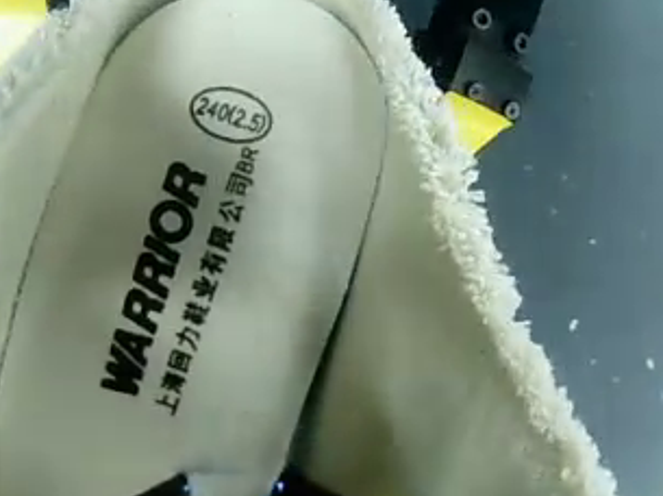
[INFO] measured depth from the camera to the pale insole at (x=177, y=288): 0.09 m
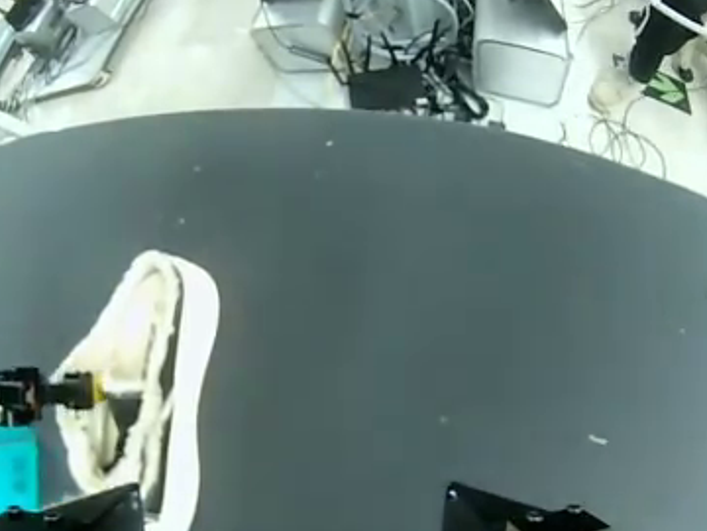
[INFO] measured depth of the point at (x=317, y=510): 0.27 m
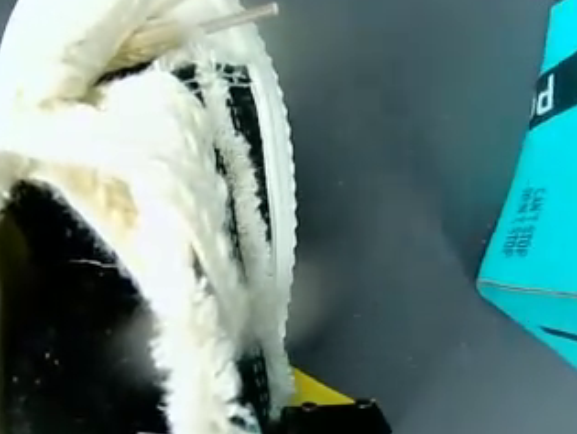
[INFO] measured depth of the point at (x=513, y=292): 0.19 m
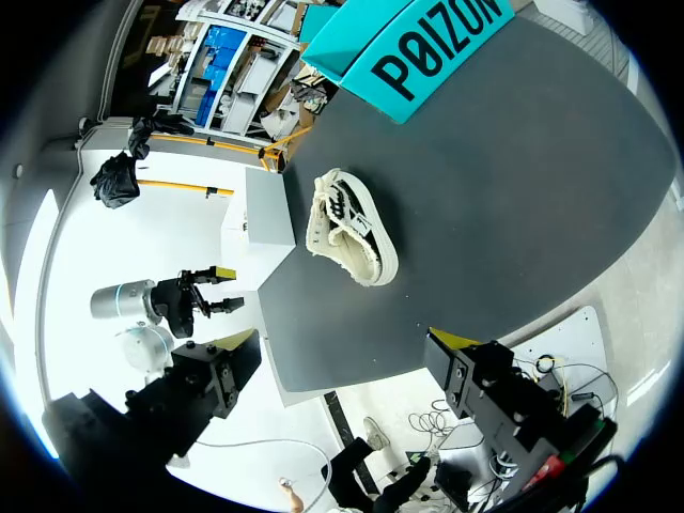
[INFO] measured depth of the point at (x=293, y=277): 0.63 m
